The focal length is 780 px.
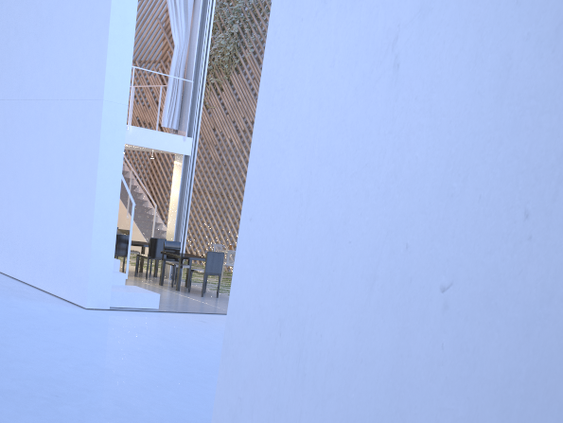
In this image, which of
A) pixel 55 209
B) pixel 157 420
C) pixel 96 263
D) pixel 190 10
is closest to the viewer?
pixel 157 420

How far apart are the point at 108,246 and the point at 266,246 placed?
15.7 feet

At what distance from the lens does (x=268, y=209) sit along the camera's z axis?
1125 millimetres

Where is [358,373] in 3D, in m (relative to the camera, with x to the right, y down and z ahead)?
(0.10, 0.19, 0.96)

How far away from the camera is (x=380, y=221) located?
0.97 metres

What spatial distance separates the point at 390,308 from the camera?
0.94 meters

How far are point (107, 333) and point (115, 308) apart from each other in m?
1.03

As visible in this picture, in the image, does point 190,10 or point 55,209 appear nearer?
point 55,209

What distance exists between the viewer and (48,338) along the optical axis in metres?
4.45

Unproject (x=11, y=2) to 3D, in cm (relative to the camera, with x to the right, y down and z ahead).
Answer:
(-214, -156, 689)

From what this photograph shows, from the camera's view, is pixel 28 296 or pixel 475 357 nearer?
pixel 475 357

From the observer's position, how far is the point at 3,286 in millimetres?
6164

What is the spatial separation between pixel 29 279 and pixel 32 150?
979mm

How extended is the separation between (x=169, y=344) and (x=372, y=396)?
13.2 feet

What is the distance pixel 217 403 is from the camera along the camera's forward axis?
1165mm

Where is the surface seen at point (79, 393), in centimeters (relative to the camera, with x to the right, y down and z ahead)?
(-89, 77, 336)

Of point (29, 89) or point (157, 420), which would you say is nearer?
point (157, 420)

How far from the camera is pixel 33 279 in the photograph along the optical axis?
636 cm

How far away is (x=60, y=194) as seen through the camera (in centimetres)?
607

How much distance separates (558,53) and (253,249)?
0.47 m

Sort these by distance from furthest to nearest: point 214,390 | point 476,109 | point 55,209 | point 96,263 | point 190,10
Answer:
point 190,10 > point 55,209 > point 96,263 > point 214,390 > point 476,109

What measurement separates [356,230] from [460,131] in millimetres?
166

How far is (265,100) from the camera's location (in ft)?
3.79
